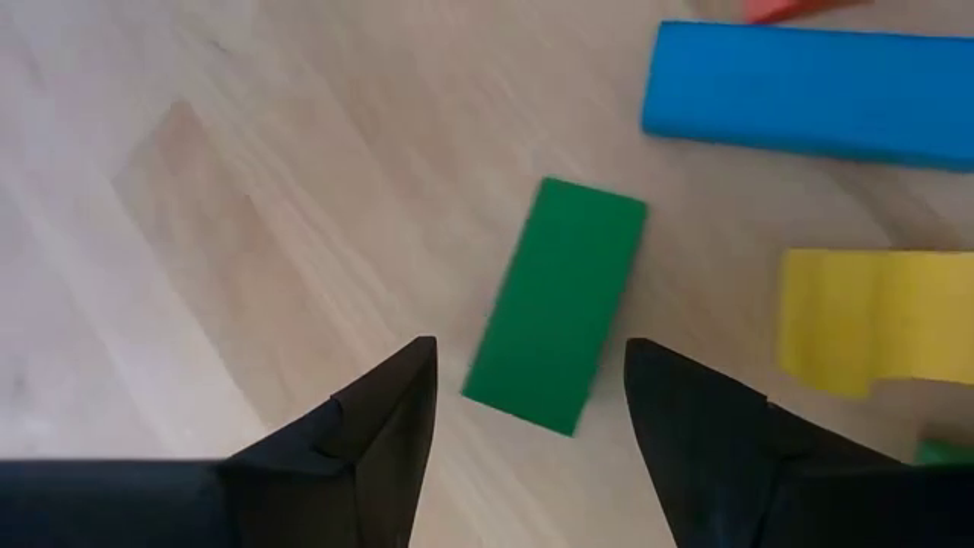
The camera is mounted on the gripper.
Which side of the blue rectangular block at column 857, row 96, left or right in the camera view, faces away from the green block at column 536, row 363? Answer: right
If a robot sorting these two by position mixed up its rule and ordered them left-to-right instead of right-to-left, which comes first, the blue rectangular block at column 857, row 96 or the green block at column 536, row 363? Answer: the green block
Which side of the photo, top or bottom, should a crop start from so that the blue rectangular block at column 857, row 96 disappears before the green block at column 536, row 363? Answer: top
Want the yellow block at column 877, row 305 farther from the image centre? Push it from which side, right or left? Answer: left
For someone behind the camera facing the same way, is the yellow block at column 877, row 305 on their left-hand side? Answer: no
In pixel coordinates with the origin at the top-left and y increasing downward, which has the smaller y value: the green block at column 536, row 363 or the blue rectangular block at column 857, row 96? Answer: the blue rectangular block
